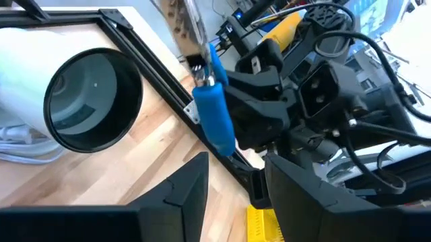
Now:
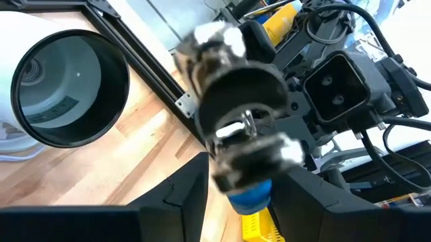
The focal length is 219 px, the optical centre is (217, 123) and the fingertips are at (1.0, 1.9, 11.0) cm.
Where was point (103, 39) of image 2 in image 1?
[121, 55]
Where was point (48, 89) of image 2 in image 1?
[69, 98]
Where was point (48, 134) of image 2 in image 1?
[70, 139]
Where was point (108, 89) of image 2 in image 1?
[122, 99]
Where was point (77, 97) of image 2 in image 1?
[94, 106]
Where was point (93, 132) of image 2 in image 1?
[110, 139]
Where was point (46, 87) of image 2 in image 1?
[66, 96]
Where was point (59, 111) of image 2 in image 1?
[78, 119]
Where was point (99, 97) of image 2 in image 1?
[114, 106]
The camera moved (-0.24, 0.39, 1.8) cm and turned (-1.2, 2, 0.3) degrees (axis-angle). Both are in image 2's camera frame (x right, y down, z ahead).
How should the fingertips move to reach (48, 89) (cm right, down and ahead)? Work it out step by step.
In image 1: (69, 98)
Lens distortion: small
Corrected for the turn = (69, 98) rotated by (1.2, -2, -0.3) degrees = (57, 93)
Shift in x = 57 - 48 = 9 px, too small to triangulate
Depth by eye ≈ 25.9 cm
Right of the camera ≈ -20.2 cm
Down from the camera ≈ -4.0 cm
Offset = (right, down, depth) - fingertips = (-20.2, -4.0, 25.9) - (1.0, 1.9, 11.0) = (-21.2, -5.9, 14.9) cm
Between the fingers? no
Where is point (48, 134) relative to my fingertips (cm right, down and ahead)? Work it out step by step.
In image 1: (70, 139)
Lens distortion: small, but the shift is too small to rely on once the turn is undone
Depth by eye ≈ 19.2 cm
Right of the camera ≈ -15.1 cm
Down from the camera ≈ 1.0 cm
Offset = (right, down, depth) - fingertips = (-15.1, 1.0, 19.2) - (1.0, 1.9, 11.0) = (-16.1, -0.9, 8.2) cm
Between the fingers? no
